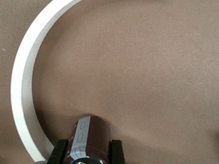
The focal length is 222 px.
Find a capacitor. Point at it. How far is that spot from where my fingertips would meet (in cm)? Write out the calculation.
Where the fingertips would meet: pixel (89, 161), depth ≈ 16.4 cm
Capacitor: pixel (87, 158), depth ≈ 11.8 cm
Forward = object depth - fingertip depth = 11.8 - 16.4 = -4.6 cm
Right of the fingertips ≈ 0.2 cm
Down from the fingertips ≈ -1.9 cm
Distance = √(forward² + right² + down²) = √((-4.6)² + 0.2² + (-1.9)²) = 5.0 cm
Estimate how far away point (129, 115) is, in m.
0.168
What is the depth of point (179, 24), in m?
0.159
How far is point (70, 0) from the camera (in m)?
0.131
